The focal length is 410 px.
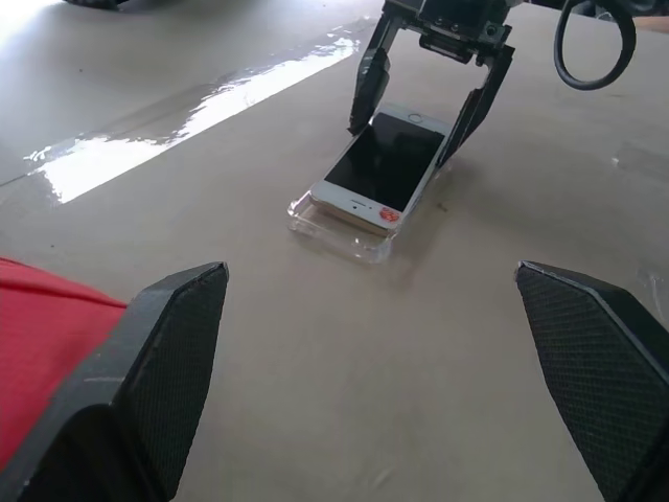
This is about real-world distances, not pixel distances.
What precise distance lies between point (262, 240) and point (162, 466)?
153 mm

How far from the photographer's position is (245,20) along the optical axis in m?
0.436

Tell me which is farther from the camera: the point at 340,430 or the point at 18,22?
the point at 18,22

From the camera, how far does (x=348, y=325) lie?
0.181 meters

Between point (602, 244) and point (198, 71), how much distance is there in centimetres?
32.1

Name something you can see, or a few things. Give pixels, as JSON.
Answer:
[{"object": "clear plastic phone case", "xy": [340, 232]}]

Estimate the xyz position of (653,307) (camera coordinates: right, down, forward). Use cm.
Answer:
(15.6, 2.8, 19.9)

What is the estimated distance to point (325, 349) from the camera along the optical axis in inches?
6.72

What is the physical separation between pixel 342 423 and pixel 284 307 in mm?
57

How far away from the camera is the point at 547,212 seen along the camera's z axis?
9.78 inches

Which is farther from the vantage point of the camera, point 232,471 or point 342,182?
point 342,182

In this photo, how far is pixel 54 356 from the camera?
12.3 centimetres

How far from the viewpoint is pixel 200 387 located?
0.274 feet

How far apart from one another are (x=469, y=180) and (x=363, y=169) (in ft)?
0.237

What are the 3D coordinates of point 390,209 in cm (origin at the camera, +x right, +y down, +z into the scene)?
(3.1, -2.3, 23.0)

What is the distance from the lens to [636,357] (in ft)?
0.202

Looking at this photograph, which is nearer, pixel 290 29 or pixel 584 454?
pixel 584 454

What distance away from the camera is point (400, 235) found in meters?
0.225
